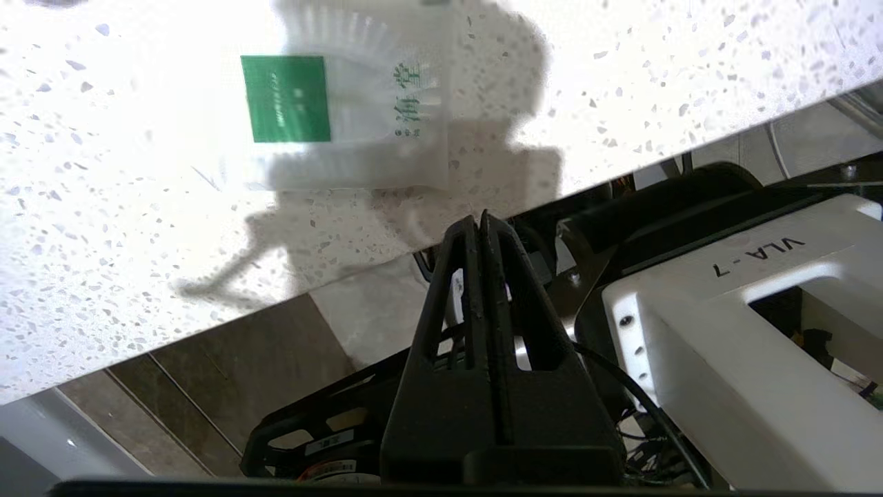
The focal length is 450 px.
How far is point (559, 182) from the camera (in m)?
0.19
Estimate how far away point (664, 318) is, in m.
0.29
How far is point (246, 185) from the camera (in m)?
0.17
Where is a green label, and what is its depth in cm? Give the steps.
Pixel: (286, 95)
Endpoints: (282, 56), (290, 141)
Size in the image = √((290 - 282)² + (141 - 56)²) = 85 px
Real size ≈ 2.9 cm
Depth = focal length · real size / size in the image = 450 · 2.9 / 85 = 15.4 cm
